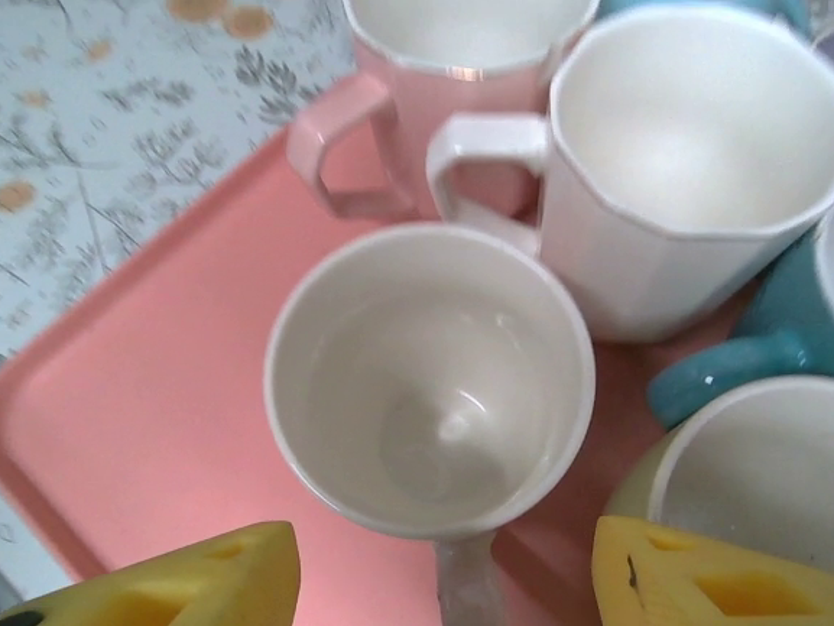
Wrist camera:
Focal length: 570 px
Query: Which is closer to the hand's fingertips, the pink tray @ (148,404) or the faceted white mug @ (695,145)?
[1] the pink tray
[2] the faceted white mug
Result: 2
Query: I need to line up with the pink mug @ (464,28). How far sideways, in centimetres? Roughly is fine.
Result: 1 centimetre to the right
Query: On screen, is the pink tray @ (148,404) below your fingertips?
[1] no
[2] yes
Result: 1
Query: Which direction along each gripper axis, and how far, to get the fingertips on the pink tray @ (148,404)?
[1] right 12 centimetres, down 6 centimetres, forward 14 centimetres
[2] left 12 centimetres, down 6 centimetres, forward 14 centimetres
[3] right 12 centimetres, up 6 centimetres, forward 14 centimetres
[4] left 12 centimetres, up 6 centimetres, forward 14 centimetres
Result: 2
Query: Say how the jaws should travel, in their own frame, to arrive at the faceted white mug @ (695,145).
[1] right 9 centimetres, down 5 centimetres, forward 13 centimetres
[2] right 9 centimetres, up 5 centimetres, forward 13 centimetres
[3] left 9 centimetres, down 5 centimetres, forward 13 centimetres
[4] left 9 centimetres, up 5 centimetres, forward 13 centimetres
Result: 2
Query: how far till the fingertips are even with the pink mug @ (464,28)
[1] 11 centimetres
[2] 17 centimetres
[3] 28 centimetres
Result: 2
